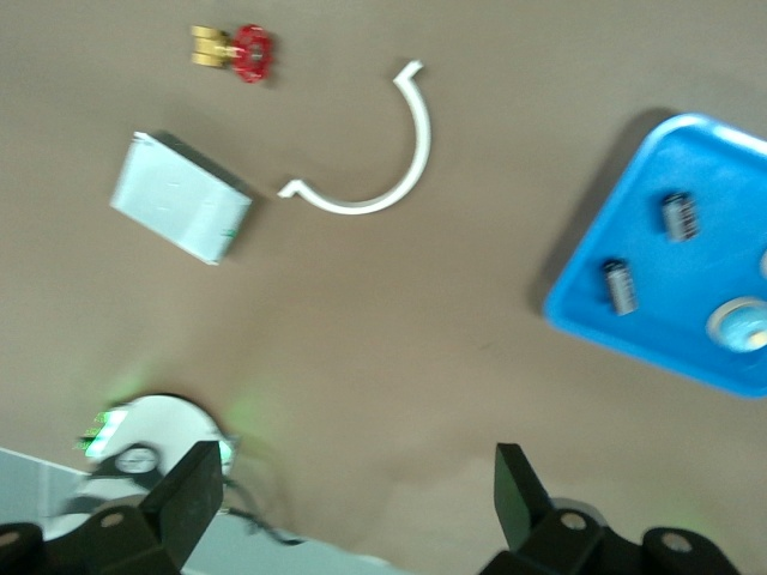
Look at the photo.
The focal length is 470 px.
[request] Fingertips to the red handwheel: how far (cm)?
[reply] 41.6 cm.
